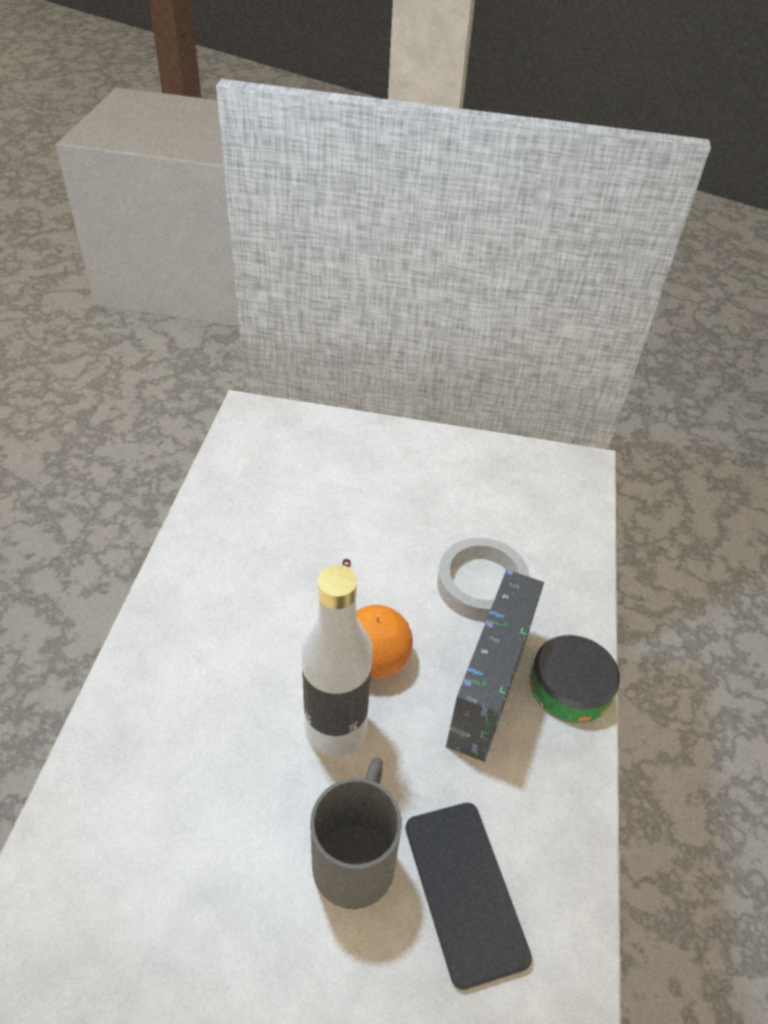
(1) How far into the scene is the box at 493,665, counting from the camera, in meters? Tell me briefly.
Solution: It's about 0.747 metres away.
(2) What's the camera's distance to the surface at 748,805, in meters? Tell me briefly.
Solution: 1.627 metres from the camera.
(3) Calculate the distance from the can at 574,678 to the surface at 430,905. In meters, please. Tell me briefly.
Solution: It's about 0.252 metres.
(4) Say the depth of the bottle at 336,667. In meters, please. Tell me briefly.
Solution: The bottle at 336,667 sits about 0.675 metres away.
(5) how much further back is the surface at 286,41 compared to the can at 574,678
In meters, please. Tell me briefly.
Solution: Approximately 3.142 metres.
